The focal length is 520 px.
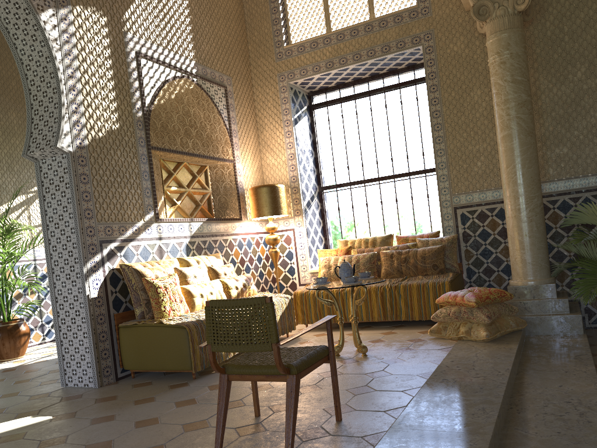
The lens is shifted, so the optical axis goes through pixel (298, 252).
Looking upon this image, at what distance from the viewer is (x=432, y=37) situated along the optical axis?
9.43 meters

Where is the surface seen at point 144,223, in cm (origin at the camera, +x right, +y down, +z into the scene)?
(-234, -44, 783)

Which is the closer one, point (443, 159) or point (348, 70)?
point (443, 159)

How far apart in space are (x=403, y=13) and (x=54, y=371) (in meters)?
8.78

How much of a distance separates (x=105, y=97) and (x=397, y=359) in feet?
17.8

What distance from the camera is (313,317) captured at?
9.37 m

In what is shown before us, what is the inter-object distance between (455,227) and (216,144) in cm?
469

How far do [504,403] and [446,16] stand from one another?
24.1 feet

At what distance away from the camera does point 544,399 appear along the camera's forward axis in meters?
4.98

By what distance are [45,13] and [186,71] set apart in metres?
2.80

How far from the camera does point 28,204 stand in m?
11.8

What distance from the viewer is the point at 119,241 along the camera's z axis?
7349 millimetres

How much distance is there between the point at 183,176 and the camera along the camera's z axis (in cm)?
927

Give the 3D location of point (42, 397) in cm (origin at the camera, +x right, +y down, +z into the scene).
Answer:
(-328, 185, 661)

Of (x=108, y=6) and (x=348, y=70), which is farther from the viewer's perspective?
(x=348, y=70)

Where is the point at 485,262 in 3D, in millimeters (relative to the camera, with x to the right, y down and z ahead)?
(3367, 178, 9273)

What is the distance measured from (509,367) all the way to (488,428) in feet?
5.96

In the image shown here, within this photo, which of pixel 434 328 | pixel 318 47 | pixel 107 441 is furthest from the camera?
pixel 318 47

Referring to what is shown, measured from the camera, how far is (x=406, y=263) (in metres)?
9.10

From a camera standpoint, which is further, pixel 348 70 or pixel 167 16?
pixel 348 70

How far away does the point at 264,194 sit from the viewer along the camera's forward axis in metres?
9.92

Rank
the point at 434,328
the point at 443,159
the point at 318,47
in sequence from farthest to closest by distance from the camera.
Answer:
the point at 318,47 > the point at 443,159 > the point at 434,328

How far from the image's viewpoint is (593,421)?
4.33m
